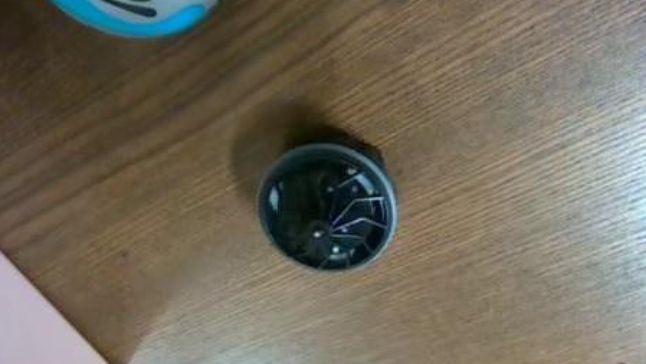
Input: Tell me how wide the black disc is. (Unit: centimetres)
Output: 5 cm
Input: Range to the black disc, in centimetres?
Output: 17 cm
